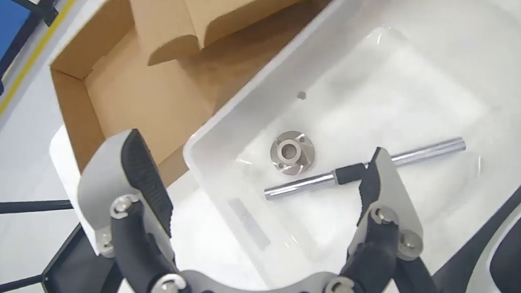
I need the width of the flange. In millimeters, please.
56
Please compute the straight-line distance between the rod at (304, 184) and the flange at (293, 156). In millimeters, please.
37
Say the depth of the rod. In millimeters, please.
290
